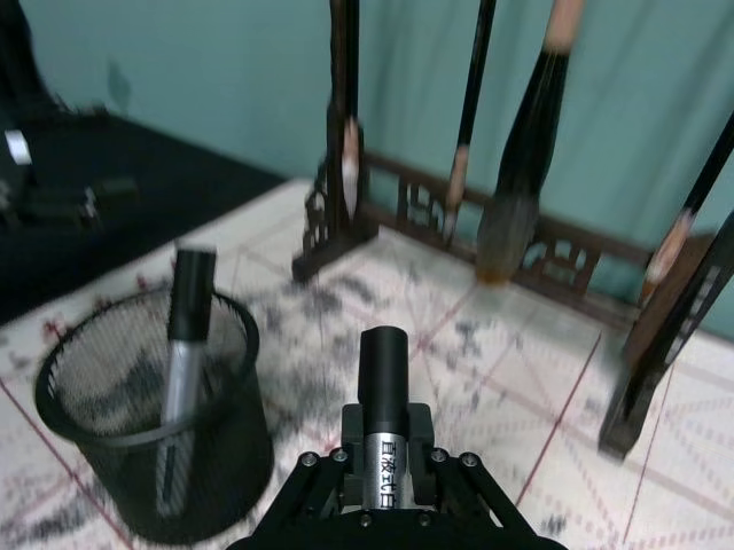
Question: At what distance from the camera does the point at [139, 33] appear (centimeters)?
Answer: 57.1

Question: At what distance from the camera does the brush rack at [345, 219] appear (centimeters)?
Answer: 37.7

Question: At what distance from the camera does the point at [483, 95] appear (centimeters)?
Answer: 36.3

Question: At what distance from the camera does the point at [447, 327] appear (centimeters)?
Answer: 33.6

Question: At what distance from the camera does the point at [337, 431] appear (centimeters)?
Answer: 27.0

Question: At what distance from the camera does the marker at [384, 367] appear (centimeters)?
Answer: 16.6

